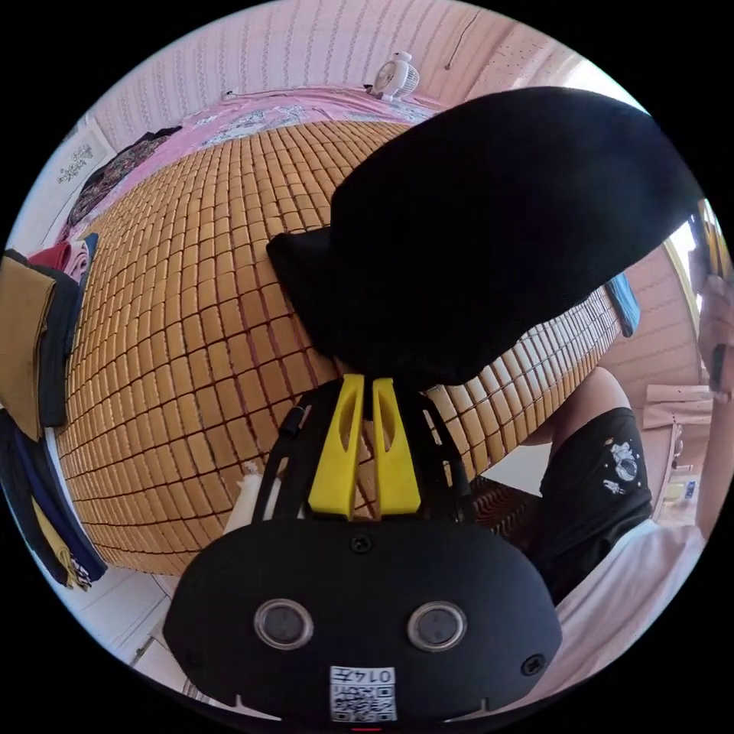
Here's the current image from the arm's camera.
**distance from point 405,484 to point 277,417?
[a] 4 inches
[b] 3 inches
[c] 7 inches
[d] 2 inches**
c

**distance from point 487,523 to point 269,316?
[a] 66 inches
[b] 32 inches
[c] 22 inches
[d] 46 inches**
c

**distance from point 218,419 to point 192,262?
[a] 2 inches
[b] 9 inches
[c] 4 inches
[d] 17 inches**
b

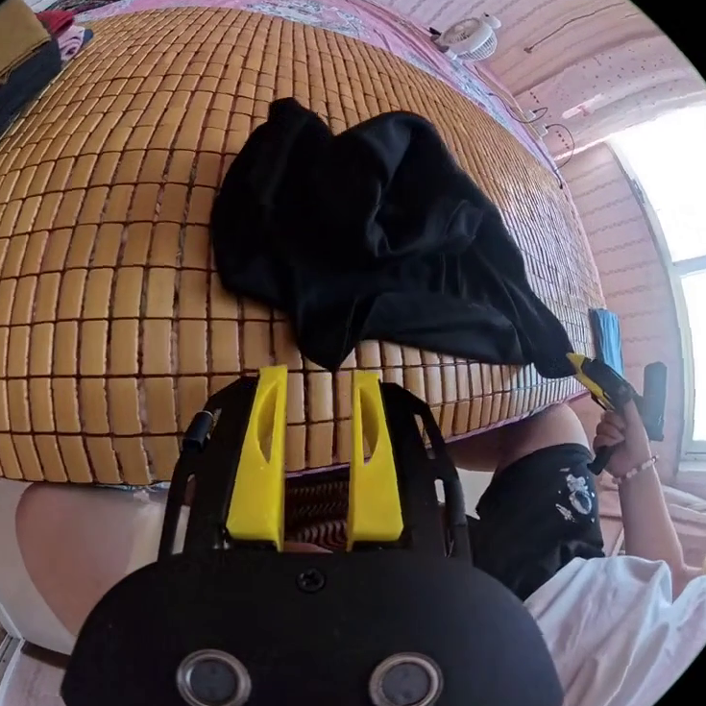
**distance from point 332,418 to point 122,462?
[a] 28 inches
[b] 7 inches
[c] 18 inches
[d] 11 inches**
b

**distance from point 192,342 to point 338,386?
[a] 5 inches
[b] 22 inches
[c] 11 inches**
a

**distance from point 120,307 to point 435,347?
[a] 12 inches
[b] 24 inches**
a

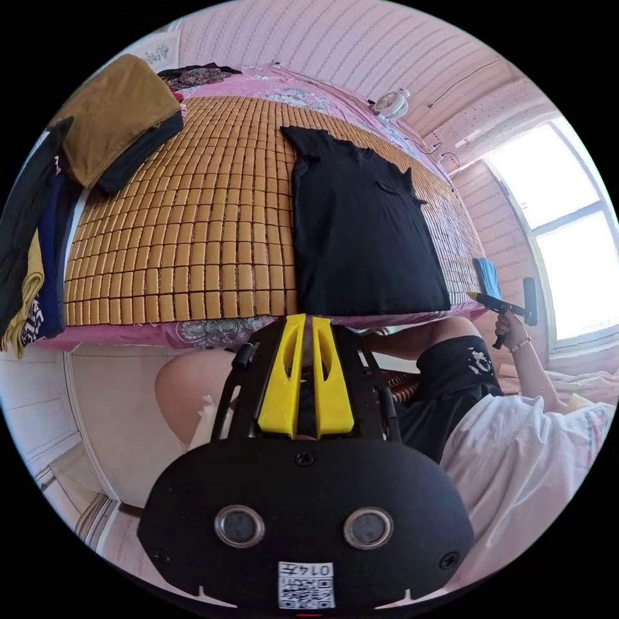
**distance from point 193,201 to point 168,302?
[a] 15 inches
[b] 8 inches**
b

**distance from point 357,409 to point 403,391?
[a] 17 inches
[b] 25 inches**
a

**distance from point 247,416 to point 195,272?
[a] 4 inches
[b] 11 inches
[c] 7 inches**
b

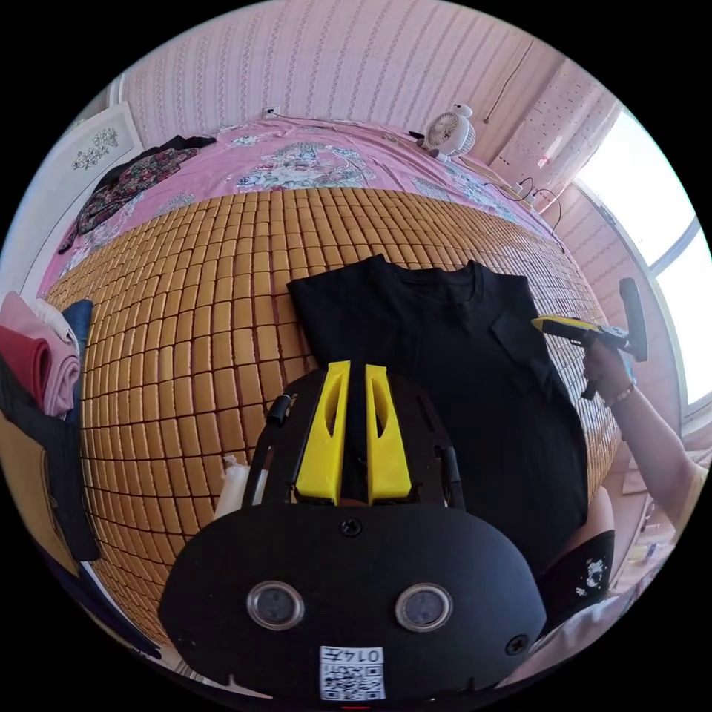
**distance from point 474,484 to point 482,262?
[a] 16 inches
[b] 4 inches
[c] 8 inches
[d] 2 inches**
a

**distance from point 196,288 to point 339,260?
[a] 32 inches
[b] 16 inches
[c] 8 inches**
c

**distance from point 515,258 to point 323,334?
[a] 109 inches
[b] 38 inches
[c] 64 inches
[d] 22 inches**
d

